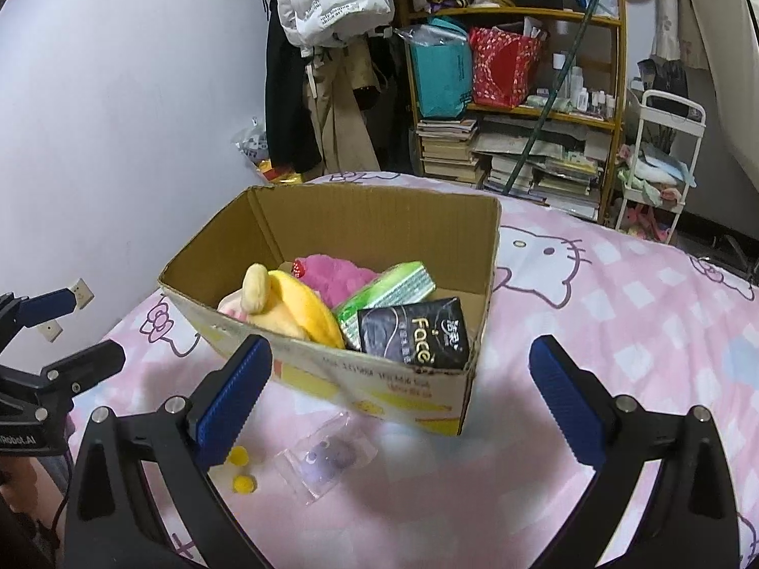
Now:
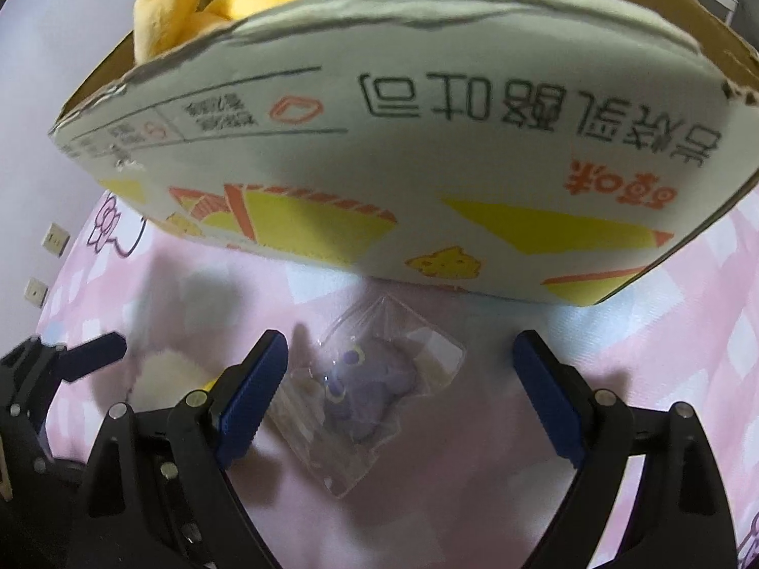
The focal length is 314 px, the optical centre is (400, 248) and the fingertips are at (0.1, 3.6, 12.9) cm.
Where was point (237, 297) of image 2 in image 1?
[263, 406]
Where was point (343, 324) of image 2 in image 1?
[322, 429]
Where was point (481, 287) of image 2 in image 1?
[391, 419]
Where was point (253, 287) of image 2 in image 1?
[274, 402]
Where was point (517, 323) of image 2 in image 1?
[409, 438]
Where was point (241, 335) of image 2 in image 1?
[263, 426]
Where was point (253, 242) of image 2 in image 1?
[279, 378]
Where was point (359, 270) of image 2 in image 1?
[332, 402]
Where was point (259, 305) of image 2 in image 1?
[275, 411]
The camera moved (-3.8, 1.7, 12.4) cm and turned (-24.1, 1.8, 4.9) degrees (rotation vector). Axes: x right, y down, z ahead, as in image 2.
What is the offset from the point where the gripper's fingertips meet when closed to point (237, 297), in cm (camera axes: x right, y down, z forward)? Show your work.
In image 1: (263, 406)
Lens distortion: too large to triangulate
Estimated depth ~ 13.9 cm
Right of the camera ~ -8.1 cm
Down from the camera ~ 2.4 cm
From the fingertips = (right, down, depth) - fingertips = (-8.1, 2.4, 13.9) - (0.1, 3.6, 12.9) = (-8.2, -1.2, 1.0) cm
Between the fingers? no
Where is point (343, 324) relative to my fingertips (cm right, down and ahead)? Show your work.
In image 1: (322, 429)
Lens distortion: too large to triangulate
Estimated depth ~ 12.7 cm
Right of the camera ~ -2.4 cm
Down from the camera ~ 3.2 cm
From the fingertips = (right, down, depth) - fingertips = (-2.4, 3.2, 12.7) - (0.1, 3.6, 12.9) = (-2.5, -0.4, -0.2) cm
Between the fingers? maybe
